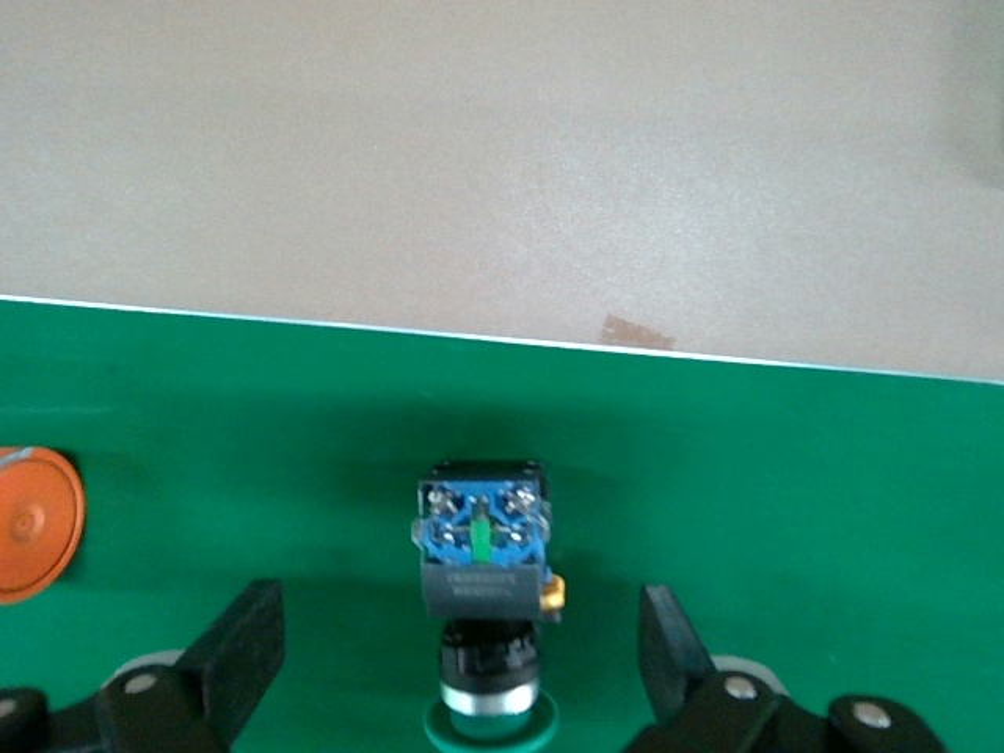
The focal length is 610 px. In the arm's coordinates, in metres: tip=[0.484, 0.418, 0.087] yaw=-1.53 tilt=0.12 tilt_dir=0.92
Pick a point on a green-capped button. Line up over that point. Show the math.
Green-capped button: at (483, 589)
Spot straight below the gripper: (466, 599)
Offset right in the image ~ 0.006 m
Offset up in the image ~ 0.006 m
Image right, in the arm's axes = (cos(yaw), sin(yaw)) = (cos(-1.53), sin(-1.53)) = (0.041, -0.999)
Image up, in the arm's axes = (-sin(yaw), cos(yaw)) = (0.999, 0.041)
Move = offset right * image right + offset up * image up = 0.006 * (0.041, -0.999) + 0.006 * (0.999, 0.041) = (0.006, -0.006) m
Goal = tip + move = (0.484, 0.418) + (0.006, -0.006) = (0.490, 0.412) m
Length of the move = sqrt(0.006**2 + (-0.006)**2) = 0.008 m
Already lined up (within 0.02 m)? 0.008 < 0.02, so yes
